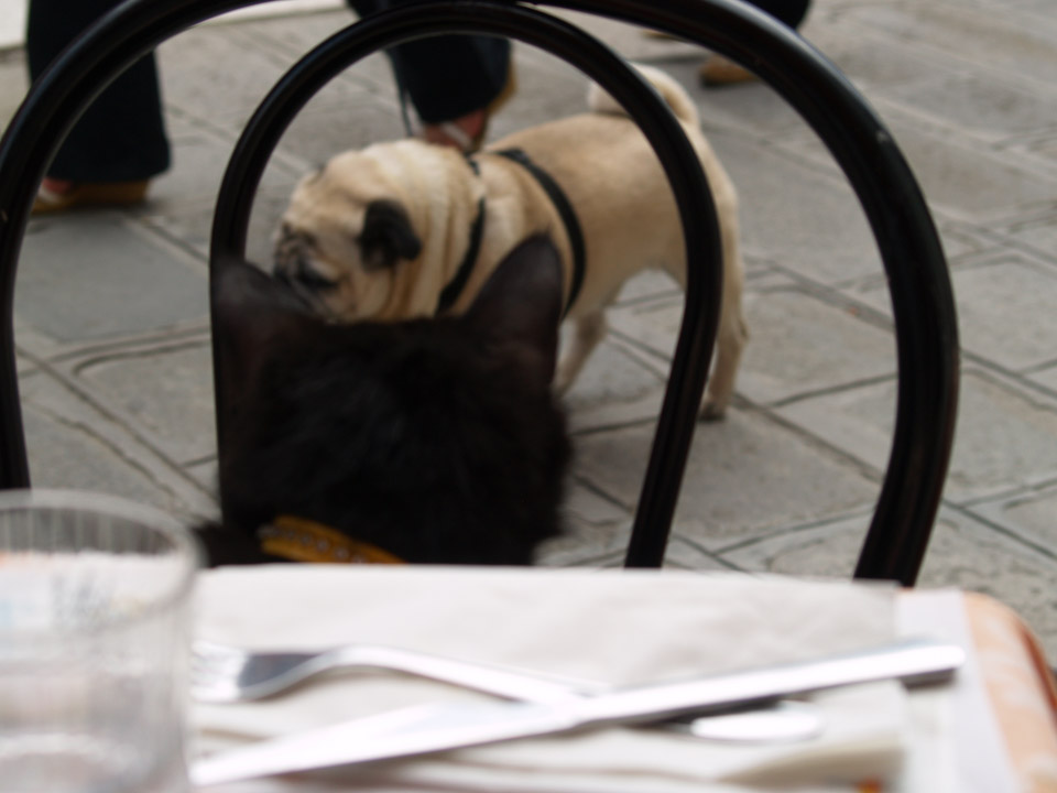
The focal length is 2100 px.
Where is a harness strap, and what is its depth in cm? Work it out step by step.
Pixel: (562, 213)
Edges: (520, 149), (579, 292)
Span in pixels = sqrt((579 - 520)^2 + (292 - 149)^2) = 155 px
Physical span ≈ 16.2 cm
Depth = focal length * physical span / span in pixels = 2100 * 16.2 / 155 = 219.5 cm
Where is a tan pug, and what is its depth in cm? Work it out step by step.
Pixel: (500, 203)
Edges: (279, 232), (734, 223)
Span in pixels = sqrt((734 - 279)^2 + (232 - 223)^2) = 455 px
Physical span ≈ 48.5 cm
Depth = focal length * physical span / span in pixels = 2100 * 48.5 / 455 = 223.8 cm
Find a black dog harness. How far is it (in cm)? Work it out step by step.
Pixel: (478, 232)
Edges: (436, 312), (566, 197)
Span in pixels = sqrt((566 - 436)^2 + (312 - 197)^2) = 174 px
Physical span ≈ 18.3 cm
Depth = focal length * physical span / span in pixels = 2100 * 18.3 / 174 = 220.9 cm
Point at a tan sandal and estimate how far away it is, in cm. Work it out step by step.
Pixel: (89, 196)
Edges: (33, 203), (145, 189)
Span in pixels = sqrt((145 - 33)^2 + (203 - 189)^2) = 113 px
Physical span ≈ 14.3 cm
Depth = focal length * physical span / span in pixels = 2100 * 14.3 / 113 = 265.8 cm
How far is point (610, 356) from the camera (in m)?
2.418
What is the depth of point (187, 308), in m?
2.428
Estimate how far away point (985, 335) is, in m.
2.472
